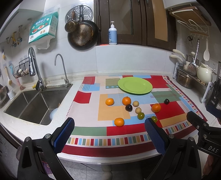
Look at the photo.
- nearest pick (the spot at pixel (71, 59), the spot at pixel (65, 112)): the spot at pixel (65, 112)
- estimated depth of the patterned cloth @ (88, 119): 313 mm
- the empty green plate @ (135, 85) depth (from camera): 516 mm
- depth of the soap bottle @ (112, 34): 482 mm
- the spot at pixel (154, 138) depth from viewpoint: 75 mm
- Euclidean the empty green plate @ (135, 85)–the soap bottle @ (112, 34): 383 mm
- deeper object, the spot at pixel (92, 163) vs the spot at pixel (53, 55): the spot at pixel (53, 55)
